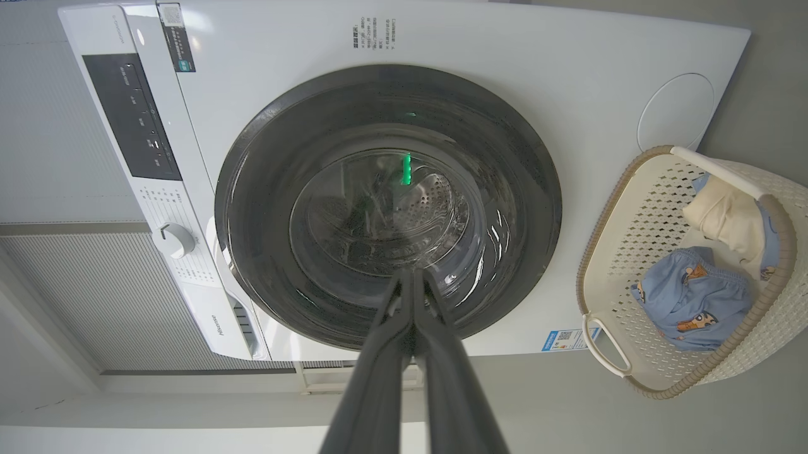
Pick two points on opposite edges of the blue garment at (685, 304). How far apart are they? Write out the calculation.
Actual size ~ 11.1 cm
Edge pixels: (659, 331), (721, 269)
Size in pixels = sqrt((721 - 659)**2 + (331 - 269)**2) = 88 px
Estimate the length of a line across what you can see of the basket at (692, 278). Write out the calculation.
Actual size ~ 25.9 cm
Edge pixels: (692, 151), (692, 386)
Size in pixels = 386 - 151 = 235 px
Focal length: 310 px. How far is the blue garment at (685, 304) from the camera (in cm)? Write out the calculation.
Distance = focal length * actual size / size in pixels = 310 * 11.1 / 88 = 39.1 cm
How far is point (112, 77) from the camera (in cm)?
33.2
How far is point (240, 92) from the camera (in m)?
0.347
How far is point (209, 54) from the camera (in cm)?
32.3
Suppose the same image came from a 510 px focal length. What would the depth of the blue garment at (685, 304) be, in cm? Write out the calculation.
Distance = focal length * actual size / size in pixels = 510 * 11.1 / 88 = 64.3 cm
